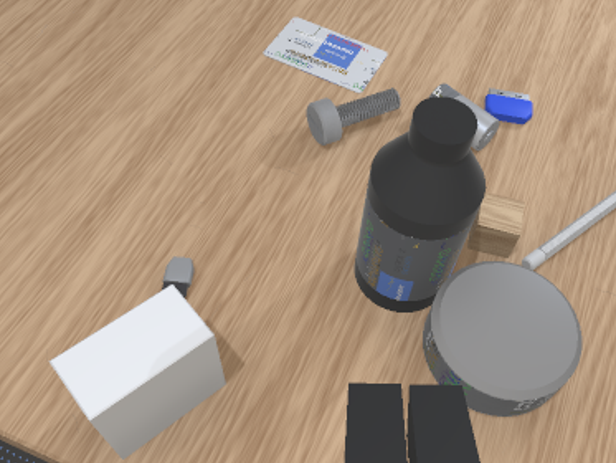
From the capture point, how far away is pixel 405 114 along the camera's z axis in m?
0.469

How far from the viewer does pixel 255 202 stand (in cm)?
41.9

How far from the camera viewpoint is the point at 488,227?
0.379 meters

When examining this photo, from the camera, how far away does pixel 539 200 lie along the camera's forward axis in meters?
0.427

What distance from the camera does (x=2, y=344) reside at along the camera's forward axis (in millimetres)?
359

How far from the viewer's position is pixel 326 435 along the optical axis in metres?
0.332

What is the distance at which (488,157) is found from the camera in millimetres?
448

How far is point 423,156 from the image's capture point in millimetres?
284

